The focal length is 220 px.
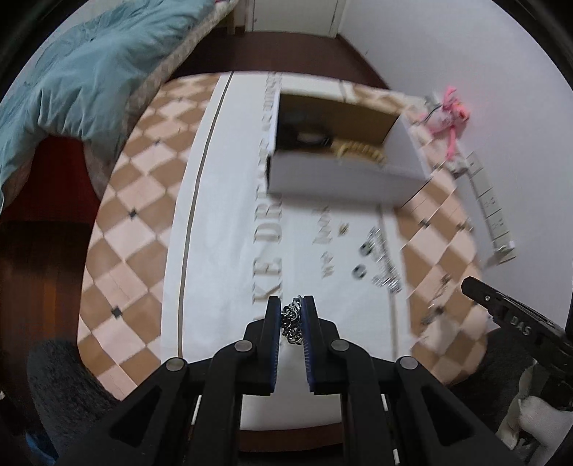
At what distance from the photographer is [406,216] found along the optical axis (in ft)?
0.891

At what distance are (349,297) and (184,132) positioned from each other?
0.319 metres

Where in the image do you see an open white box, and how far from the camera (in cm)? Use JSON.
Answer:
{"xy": [342, 172], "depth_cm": 21.5}

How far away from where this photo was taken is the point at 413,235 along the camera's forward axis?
0.262 metres

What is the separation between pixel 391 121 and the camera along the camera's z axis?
27.2 centimetres

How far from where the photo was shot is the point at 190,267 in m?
0.216

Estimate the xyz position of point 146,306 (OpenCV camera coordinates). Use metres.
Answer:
(-0.148, 0.075, 0.193)

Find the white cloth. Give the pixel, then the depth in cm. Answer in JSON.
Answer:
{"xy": [222, 222], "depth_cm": 23.9}

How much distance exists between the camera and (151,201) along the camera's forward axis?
9.43 inches

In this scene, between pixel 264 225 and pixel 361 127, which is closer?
pixel 264 225

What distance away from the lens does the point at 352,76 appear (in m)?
1.271

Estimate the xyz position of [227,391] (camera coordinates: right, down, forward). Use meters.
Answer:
(-0.017, 0.045, 0.050)

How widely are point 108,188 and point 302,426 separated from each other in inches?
15.12

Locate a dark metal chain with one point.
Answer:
(292, 321)

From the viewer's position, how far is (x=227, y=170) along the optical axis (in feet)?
0.878

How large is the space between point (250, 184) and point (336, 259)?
0.436ft

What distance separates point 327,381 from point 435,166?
0.405 metres

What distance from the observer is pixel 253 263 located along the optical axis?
22.6cm

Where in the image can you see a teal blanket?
(87,73)

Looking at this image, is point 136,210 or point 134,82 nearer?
point 136,210

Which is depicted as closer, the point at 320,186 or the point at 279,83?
the point at 320,186
